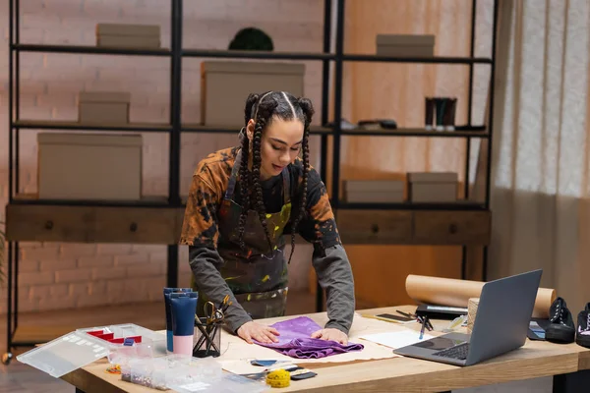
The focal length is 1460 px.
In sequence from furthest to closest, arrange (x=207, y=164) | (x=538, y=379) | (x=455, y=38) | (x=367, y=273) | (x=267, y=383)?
1. (x=367, y=273)
2. (x=455, y=38)
3. (x=538, y=379)
4. (x=207, y=164)
5. (x=267, y=383)

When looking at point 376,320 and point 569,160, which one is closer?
point 376,320

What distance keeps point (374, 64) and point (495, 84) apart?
187 centimetres

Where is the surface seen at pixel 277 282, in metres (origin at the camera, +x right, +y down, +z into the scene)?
(-0.05, 0.26, 4.41)

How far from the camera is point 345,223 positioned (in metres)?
7.43

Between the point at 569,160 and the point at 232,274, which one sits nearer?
the point at 232,274

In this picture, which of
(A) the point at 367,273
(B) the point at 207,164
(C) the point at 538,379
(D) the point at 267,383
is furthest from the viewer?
(A) the point at 367,273

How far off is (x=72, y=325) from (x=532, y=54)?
2977mm

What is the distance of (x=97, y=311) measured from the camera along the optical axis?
8.95 meters

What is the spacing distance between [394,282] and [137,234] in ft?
8.59

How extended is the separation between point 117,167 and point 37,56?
177cm

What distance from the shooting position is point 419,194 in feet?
25.2

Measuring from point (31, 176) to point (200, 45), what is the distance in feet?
4.80

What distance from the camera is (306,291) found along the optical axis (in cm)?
1033

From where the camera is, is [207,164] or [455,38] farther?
[455,38]

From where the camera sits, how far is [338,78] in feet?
24.5

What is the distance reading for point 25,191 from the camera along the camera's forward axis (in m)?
8.77

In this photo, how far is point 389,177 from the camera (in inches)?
366

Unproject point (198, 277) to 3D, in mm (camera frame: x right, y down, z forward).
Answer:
(-257, 215, 3868)

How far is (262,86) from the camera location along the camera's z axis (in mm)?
7359

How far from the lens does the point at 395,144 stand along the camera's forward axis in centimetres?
925

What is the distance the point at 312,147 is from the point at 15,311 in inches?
120

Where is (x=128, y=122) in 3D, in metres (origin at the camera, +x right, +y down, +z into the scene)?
(-0.84, -0.37, 7.35)
